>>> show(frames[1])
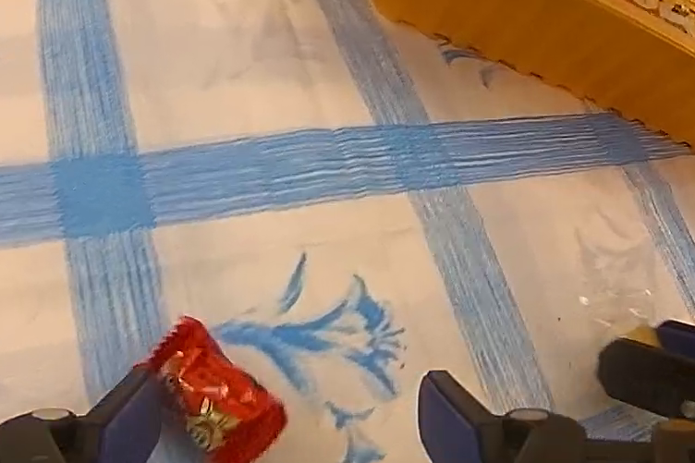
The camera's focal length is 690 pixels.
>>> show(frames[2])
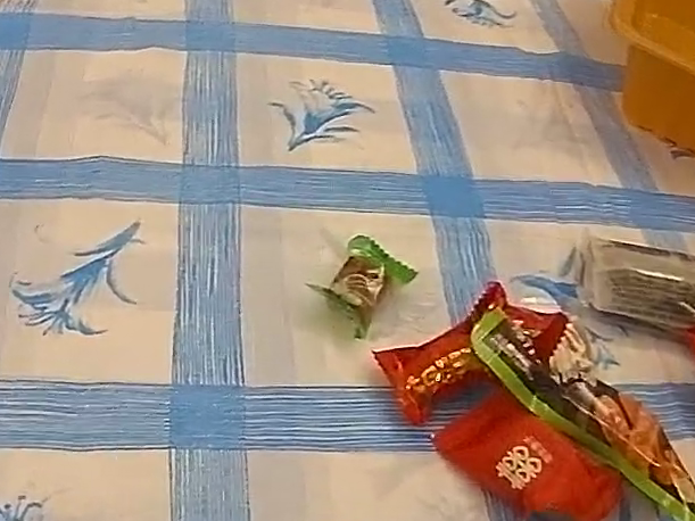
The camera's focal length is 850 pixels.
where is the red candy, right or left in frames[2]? Right
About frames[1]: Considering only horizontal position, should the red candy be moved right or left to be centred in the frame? Right
